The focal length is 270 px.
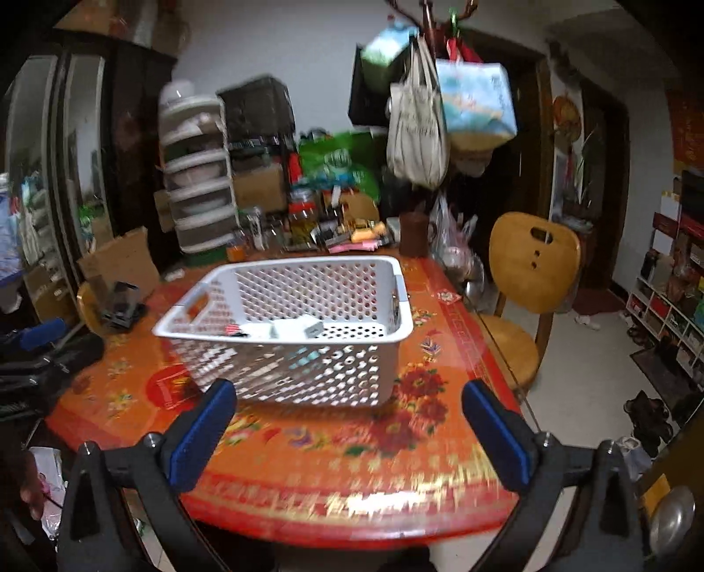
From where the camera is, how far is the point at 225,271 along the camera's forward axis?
0.444 m

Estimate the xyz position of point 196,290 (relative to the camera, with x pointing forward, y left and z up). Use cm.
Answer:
(37.3, 23.4, 1.8)

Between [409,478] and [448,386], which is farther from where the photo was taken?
[448,386]

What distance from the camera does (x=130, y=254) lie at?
59.0cm

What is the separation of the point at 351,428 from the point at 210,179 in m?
0.866

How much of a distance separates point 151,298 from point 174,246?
85.5 centimetres

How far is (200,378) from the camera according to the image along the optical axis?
0.317m

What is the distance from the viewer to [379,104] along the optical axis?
93.7cm

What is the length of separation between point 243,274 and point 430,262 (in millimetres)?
499

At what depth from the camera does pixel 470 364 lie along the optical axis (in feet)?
1.224

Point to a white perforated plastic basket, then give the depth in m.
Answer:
(264, 268), 0.449 m

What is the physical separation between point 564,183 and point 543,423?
6.059ft

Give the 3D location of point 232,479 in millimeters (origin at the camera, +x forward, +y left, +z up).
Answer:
(240, 130, -202)

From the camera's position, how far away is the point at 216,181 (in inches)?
30.48

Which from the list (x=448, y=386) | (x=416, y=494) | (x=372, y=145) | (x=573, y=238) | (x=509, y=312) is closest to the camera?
(x=416, y=494)

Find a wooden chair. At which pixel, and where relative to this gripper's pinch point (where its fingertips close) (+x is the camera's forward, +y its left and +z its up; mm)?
(528, 273), offset (745, -698, 149)

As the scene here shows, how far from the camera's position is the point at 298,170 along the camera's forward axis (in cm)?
130.8

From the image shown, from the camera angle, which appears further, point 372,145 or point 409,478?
point 372,145

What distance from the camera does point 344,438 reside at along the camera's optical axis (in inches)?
11.44
